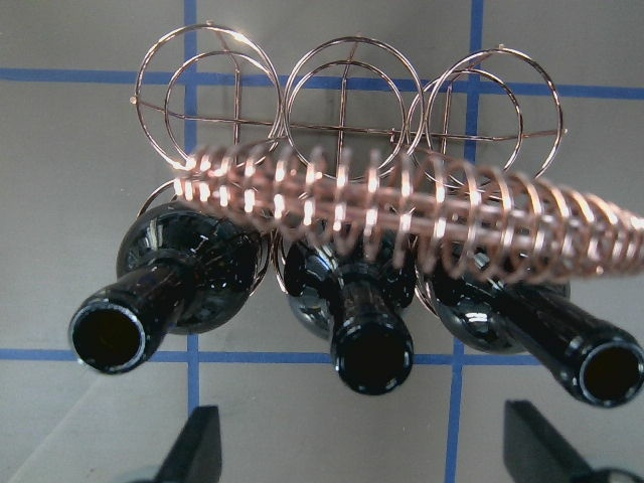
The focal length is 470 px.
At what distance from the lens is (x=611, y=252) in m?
0.144

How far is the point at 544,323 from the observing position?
0.183 meters

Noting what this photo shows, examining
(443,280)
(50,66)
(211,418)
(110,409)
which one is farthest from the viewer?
(110,409)

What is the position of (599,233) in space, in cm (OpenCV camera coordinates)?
(8.3, -0.1, 14.2)

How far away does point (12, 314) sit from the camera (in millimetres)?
403

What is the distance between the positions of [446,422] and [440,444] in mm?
22

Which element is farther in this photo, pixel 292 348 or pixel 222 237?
pixel 292 348

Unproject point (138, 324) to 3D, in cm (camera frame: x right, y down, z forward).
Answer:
(-6.0, 2.7, 14.7)

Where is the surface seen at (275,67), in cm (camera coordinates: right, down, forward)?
(-4.3, -14.1, 38.4)

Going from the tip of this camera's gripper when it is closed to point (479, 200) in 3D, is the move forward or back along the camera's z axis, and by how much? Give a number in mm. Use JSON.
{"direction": "back", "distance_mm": 27}

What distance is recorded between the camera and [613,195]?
1.331 ft

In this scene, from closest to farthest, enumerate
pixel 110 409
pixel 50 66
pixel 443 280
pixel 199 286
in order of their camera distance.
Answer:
pixel 199 286, pixel 443 280, pixel 50 66, pixel 110 409

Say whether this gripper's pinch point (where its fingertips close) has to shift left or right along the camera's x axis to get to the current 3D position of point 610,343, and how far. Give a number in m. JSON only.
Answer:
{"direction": "right", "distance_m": 0.084}

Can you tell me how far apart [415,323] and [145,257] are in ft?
0.868

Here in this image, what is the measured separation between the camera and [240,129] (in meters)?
0.389

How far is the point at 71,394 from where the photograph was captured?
414 millimetres

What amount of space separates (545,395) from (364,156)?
27.6 centimetres

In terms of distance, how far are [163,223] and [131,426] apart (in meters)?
0.278

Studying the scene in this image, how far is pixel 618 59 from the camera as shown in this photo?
0.391 meters

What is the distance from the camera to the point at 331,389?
1.379 ft

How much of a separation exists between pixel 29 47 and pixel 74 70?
4.0cm

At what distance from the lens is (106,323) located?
0.149m

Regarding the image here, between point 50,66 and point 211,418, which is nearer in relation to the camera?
point 211,418

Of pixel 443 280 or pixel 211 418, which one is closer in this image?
pixel 211 418

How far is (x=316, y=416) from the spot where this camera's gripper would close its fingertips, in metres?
0.283

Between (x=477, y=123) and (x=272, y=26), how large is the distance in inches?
7.44

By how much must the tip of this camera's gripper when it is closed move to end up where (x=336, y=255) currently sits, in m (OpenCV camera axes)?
(-0.006, -0.052, 0.072)
